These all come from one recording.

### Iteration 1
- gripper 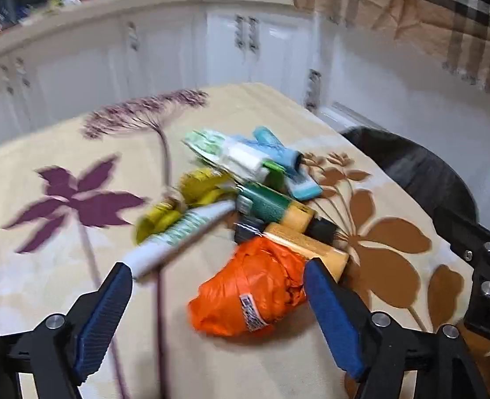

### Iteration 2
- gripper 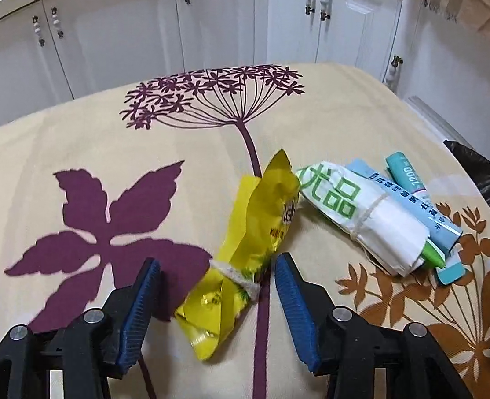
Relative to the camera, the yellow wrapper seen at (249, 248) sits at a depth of four inches.
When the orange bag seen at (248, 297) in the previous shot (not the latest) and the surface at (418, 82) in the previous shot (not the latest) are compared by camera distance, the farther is the surface at (418, 82) in the previous shot (not the latest).
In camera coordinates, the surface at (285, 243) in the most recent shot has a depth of five inches.
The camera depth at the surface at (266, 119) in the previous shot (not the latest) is twelve inches.
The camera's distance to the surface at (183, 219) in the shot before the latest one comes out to seven inches.
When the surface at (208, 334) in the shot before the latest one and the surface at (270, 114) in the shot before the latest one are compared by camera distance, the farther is the surface at (270, 114) in the shot before the latest one.
